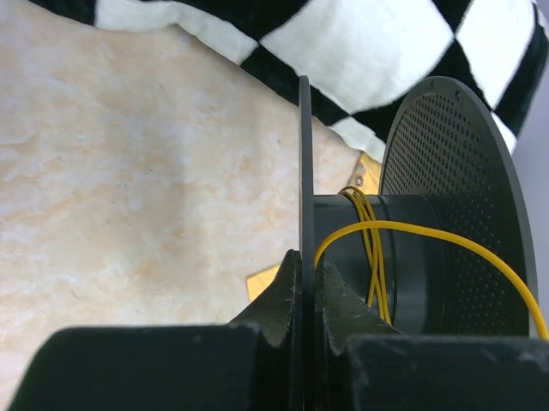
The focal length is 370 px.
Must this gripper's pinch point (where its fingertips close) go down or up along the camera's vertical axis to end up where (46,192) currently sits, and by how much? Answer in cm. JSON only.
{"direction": "up", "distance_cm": 3.1}

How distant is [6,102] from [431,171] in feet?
1.08

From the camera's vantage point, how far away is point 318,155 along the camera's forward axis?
20.76 inches

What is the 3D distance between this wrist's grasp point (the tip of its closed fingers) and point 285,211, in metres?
0.35

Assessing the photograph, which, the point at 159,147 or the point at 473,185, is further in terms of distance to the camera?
the point at 159,147

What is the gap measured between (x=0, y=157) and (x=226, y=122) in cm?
20.9

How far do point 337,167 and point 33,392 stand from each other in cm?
53.8

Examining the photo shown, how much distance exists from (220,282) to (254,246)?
0.06m

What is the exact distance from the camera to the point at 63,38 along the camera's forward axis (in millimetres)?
332

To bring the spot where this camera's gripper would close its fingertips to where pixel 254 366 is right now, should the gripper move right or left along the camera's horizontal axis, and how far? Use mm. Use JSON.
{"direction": "left", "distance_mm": 17}

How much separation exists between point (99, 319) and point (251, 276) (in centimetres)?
17.6

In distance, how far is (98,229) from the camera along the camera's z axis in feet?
1.20

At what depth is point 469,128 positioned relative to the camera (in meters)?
0.14

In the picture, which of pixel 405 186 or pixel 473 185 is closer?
pixel 473 185

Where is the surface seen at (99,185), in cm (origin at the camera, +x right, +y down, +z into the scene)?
(-16.2, -1.9, 36.2)

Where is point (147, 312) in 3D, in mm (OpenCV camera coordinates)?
(-132, 113, 402)

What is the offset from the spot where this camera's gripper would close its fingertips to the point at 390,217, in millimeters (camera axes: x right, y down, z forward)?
(41, -14, 25)

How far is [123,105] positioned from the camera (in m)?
0.37

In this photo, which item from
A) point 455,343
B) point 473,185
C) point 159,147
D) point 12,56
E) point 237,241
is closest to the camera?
point 455,343

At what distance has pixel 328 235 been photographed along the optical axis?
160 mm

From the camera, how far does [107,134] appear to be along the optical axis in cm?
36.1

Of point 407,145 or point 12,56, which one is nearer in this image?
point 407,145

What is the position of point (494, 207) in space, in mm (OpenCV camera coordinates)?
(74, 1, 117)

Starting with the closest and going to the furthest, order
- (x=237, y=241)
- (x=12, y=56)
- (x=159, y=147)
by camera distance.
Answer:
1. (x=12, y=56)
2. (x=159, y=147)
3. (x=237, y=241)

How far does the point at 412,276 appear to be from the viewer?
6.22 inches

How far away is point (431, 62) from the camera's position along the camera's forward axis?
371mm

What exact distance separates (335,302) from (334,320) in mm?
12
